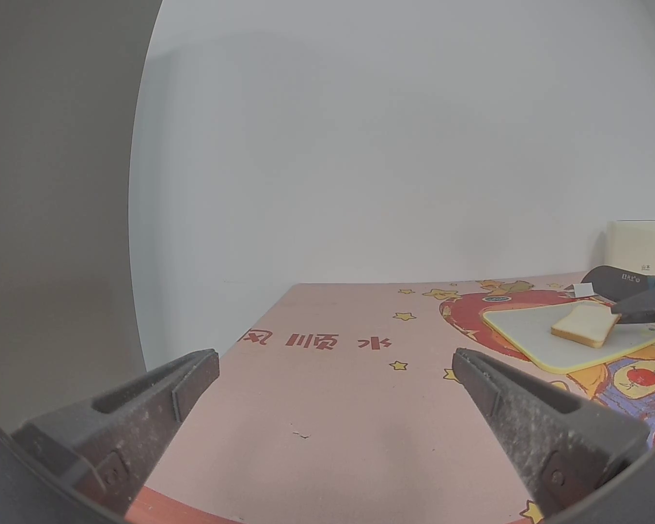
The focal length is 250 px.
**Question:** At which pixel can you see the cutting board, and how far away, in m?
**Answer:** <539, 345>, 0.254 m

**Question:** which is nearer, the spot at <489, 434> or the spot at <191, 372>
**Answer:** spot at <191, 372>

